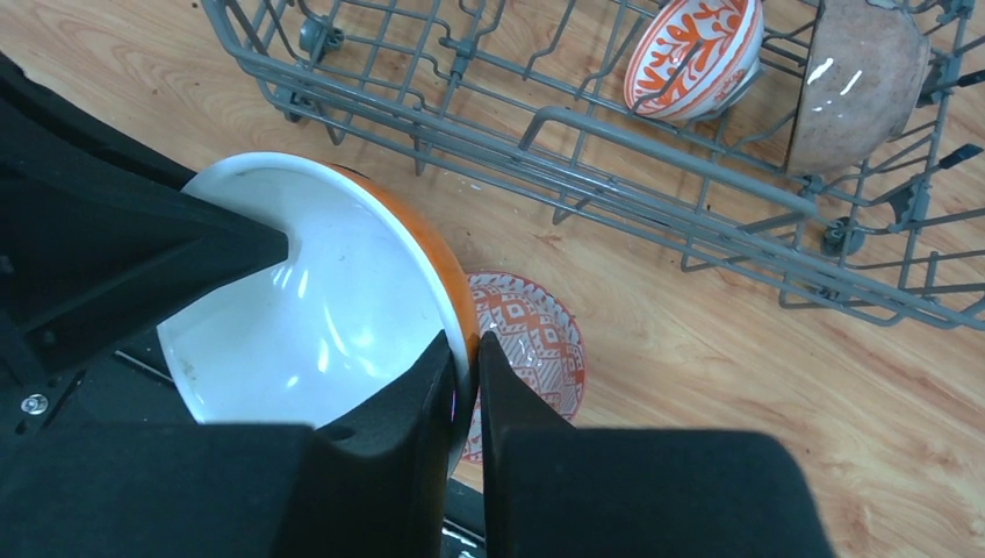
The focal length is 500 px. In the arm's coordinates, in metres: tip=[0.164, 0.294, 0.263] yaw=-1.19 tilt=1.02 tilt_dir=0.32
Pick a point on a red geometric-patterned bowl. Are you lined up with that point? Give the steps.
Red geometric-patterned bowl: at (531, 322)
Spot straight below the gripper: (448, 346)
Error right in the picture ≈ 0.051 m
Error up in the picture ≈ 0.015 m
Picture right, in the arm's axes = (cos(yaw), sin(yaw)) = (cos(-1.19), sin(-1.19)) = (0.372, -0.928)
Picture up, in the arm's axes = (-sin(yaw), cos(yaw)) = (0.928, 0.372)
Move = error right × picture right + error up × picture up = 0.051 × (0.372, -0.928) + 0.015 × (0.928, 0.372) = (0.033, -0.042) m
New position = tip + move = (0.164, 0.294) + (0.033, -0.042) = (0.197, 0.252) m
Distance to move = √(0.033² + (-0.042)²) = 0.053 m
Lined up (within 0.02 m)? 0.053 ≥ 0.02, so no
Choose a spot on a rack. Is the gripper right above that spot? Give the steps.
Rack: at (408, 74)
Spot straight below the gripper: (448, 346)
Error right in the picture ≈ -0.036 m
Error up in the picture ≈ 0.219 m
Picture right, in the arm's axes = (cos(yaw), sin(yaw)) = (cos(-1.19), sin(-1.19)) = (0.372, -0.928)
Picture up, in the arm's axes = (-sin(yaw), cos(yaw)) = (0.928, 0.372)
Move = error right × picture right + error up × picture up = -0.036 × (0.372, -0.928) + 0.219 × (0.928, 0.372) = (0.190, 0.115) m
New position = tip + move = (0.164, 0.294) + (0.190, 0.115) = (0.354, 0.409) m
Distance to move = √(0.190² + 0.115²) = 0.222 m
Lined up (within 0.02 m)? 0.222 ≥ 0.02, so no
